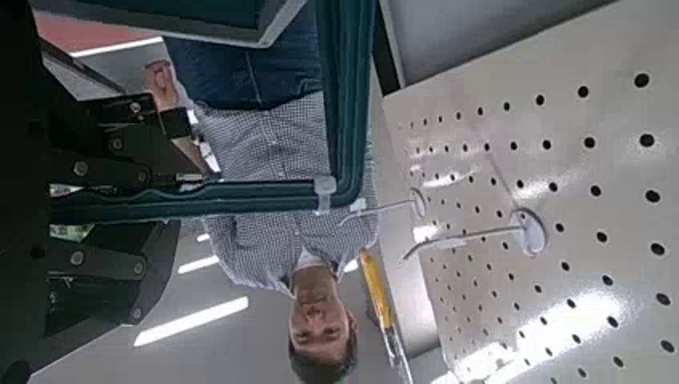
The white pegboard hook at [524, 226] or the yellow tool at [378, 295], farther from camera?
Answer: the yellow tool
